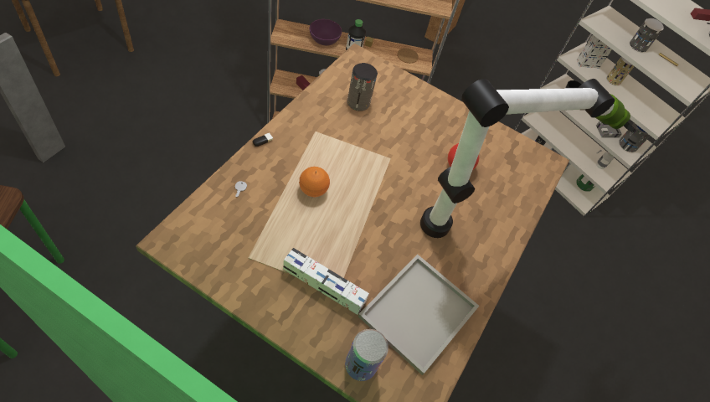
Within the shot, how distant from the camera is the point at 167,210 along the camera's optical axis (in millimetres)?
2262

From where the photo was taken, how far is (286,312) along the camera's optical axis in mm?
1100

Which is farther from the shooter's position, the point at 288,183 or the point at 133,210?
the point at 133,210

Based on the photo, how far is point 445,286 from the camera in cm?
118.7

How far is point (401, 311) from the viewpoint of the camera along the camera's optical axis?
1.136 m

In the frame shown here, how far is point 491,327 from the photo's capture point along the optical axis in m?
2.180

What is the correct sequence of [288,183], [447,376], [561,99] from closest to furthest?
[561,99]
[447,376]
[288,183]

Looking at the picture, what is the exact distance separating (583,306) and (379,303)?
1.521 metres

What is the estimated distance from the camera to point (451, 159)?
4.411 feet

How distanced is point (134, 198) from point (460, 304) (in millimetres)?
1646

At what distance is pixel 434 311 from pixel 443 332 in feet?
0.162

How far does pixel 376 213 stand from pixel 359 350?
1.329ft

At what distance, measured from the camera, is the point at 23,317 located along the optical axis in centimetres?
192.7

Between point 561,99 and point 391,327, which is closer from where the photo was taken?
point 561,99

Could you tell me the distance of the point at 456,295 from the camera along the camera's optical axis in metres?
1.178

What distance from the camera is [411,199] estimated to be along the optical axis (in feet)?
4.304

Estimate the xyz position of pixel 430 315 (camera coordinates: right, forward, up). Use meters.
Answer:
(0.166, 1.141, -0.250)

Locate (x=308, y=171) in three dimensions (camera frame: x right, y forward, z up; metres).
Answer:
(-0.110, 1.231, 0.070)

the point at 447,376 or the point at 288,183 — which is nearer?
the point at 447,376

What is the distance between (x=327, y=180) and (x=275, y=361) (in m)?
1.012

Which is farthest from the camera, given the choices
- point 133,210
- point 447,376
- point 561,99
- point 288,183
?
point 133,210

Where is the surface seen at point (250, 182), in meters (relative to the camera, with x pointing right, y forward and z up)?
(-0.254, 1.271, 0.046)

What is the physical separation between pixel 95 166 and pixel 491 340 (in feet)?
6.164
